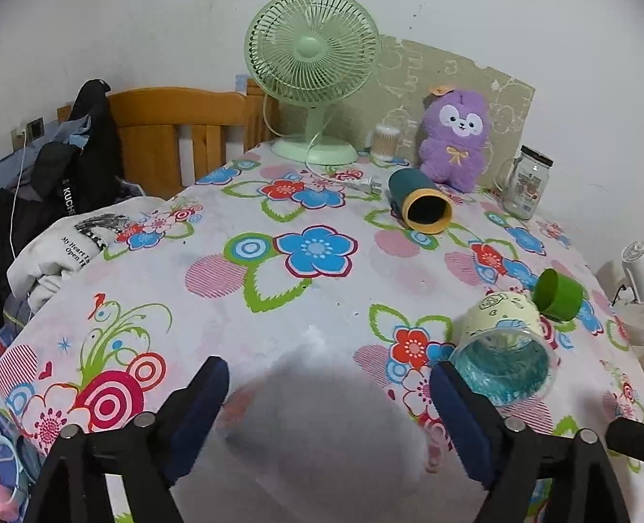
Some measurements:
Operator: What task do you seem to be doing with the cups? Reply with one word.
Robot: Stacking
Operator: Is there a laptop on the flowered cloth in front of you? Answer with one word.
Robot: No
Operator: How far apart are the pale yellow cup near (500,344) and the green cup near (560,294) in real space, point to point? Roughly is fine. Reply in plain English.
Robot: 12 cm
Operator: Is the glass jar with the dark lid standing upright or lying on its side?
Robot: The glass jar is standing upright.
